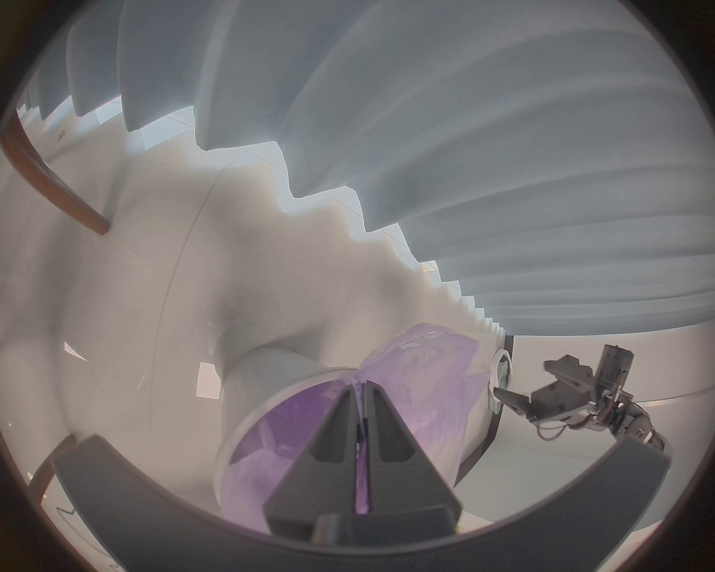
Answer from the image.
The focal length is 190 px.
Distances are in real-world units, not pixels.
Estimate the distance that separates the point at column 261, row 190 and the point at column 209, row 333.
Just about 11.8 in.
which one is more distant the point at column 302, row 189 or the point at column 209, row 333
The point at column 302, row 189, by depth.
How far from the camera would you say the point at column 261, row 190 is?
It's about 13.9 in away.
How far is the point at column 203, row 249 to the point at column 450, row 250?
Just about 22.7 in.
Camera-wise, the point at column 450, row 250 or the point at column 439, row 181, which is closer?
That's the point at column 439, row 181.
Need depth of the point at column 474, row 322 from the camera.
Its depth is about 39.8 in.
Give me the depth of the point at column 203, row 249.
Approximately 11.1 in.
